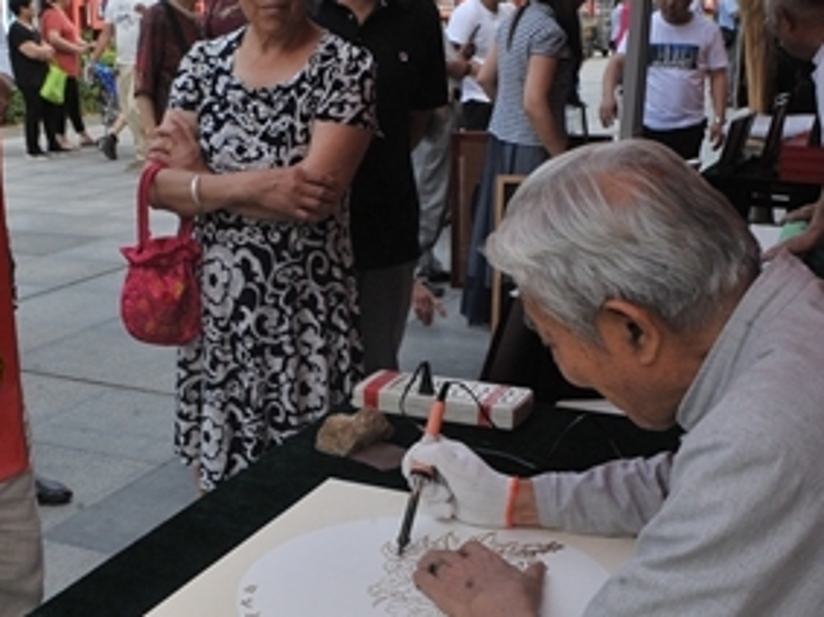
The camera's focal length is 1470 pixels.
A straight line from the man in dark polo shirt at x=397, y=80 to the red handbag at x=161, y=280 would be 3 ft long.
The span of the red handbag along its longest direction is 1 ft.
The distance between the lens and the elderly woman at x=266, y=199 is 9 ft.
Relative to the camera, the red handbag sits at a depth of 9 ft.
